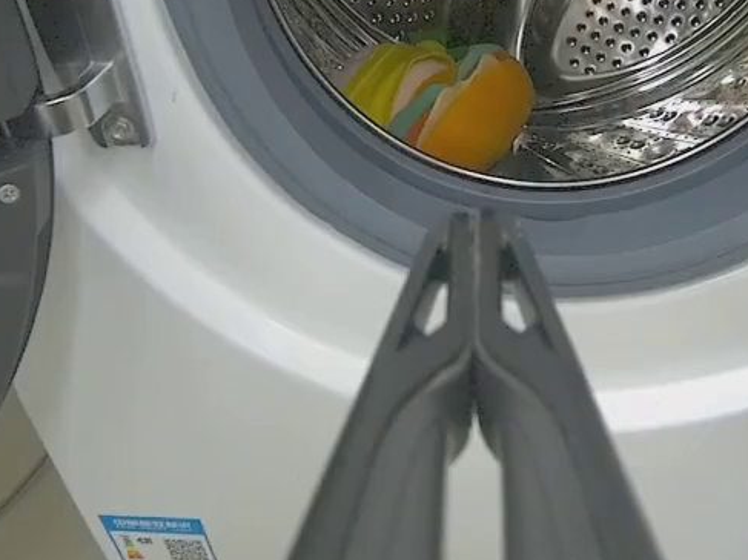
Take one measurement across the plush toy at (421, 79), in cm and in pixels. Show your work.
Actual size ≈ 14.0 cm
Endpoints: (362, 50), (522, 130)
Size in the image = √((522 - 362)² + (130 - 50)²) = 179 px
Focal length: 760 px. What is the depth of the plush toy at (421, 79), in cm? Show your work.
Depth = focal length × actual size / size in the image = 760 × 14.0 / 179 = 59.4 cm
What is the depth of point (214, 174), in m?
0.359
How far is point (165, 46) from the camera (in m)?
0.327
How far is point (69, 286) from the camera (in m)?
0.373
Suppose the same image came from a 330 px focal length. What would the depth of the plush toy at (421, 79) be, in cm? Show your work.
Depth = focal length × actual size / size in the image = 330 × 14.0 / 179 = 25.8 cm
